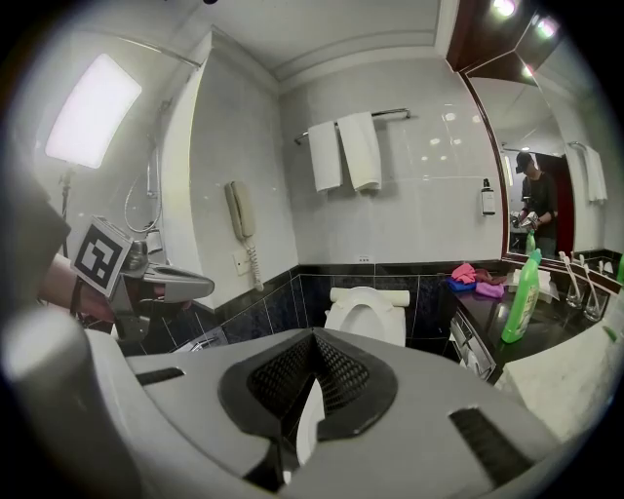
Operator: Which of the two, the toilet near 368,315 or pixel 293,201, is further from the camera? Format: JSON
Robot: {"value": "pixel 293,201"}
Operator: What's the depth of pixel 276,241 in this frame (m)? Format: JSON
Robot: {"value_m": 0.749}
Operator: Seen from the camera, which is farther off, pixel 299,261 or pixel 391,333? Format: JSON
Robot: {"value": "pixel 299,261"}
Operator: i need the depth for pixel 230,295
I need it in m. Format: JSON
Robot: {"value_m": 0.492}
Operator: From the camera, how far is pixel 420,179 (m)? Format: JSON
Robot: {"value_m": 0.558}
